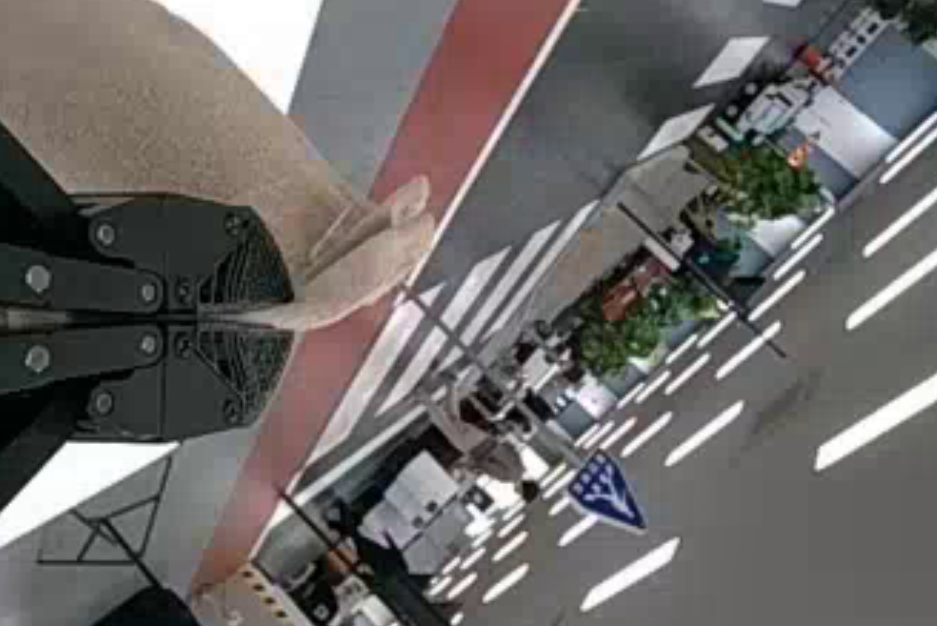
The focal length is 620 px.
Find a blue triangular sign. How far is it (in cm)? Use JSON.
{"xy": [604, 495], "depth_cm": 342.2}
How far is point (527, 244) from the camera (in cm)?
573.6
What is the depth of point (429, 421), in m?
9.058
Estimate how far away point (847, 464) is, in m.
3.778
